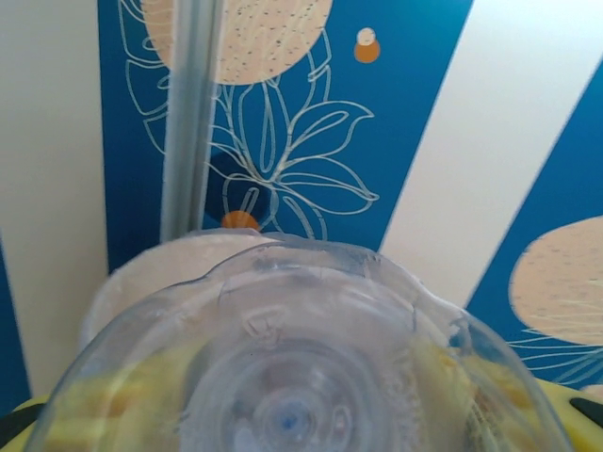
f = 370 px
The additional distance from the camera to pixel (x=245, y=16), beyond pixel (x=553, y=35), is 75 mm.
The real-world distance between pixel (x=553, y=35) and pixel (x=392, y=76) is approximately 146 mm.
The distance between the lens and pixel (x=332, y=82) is 410 mm.
